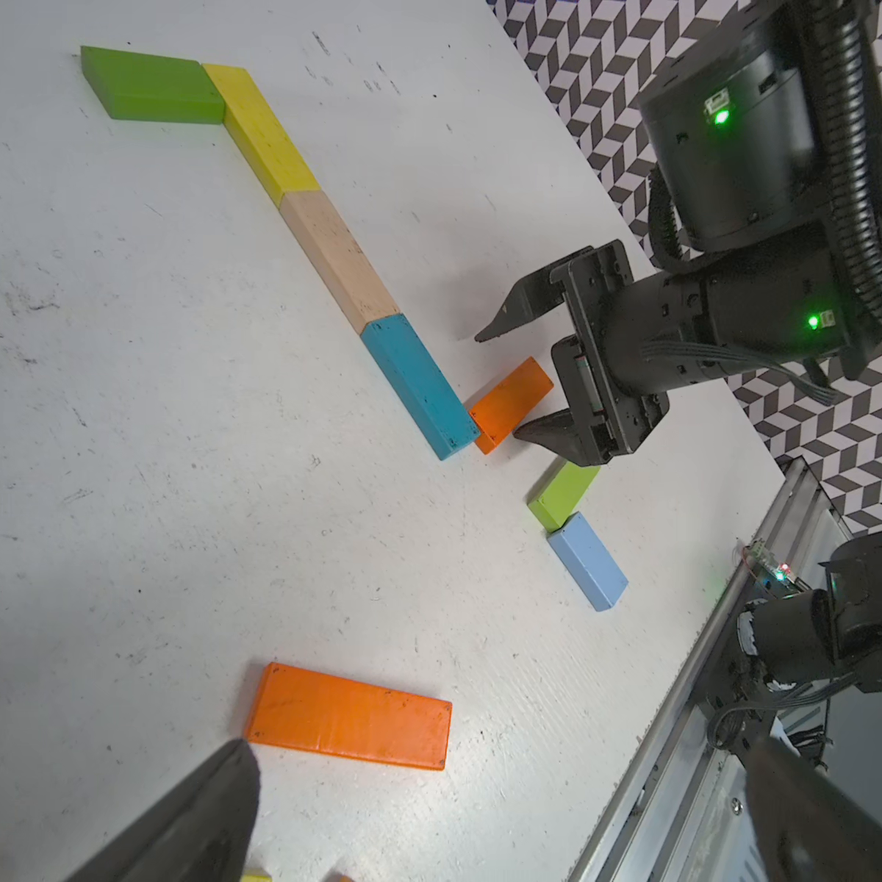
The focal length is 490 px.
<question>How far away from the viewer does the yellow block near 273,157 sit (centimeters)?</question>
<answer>30.9 centimeters</answer>
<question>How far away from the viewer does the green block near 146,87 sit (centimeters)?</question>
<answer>27.3 centimeters</answer>
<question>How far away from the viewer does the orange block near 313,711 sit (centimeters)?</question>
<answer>21.0 centimeters</answer>
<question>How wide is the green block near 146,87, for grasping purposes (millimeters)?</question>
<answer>37 millimeters</answer>
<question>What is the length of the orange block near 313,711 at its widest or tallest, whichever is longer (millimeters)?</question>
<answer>90 millimeters</answer>
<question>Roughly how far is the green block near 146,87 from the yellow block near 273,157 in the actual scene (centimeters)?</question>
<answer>6.8 centimeters</answer>
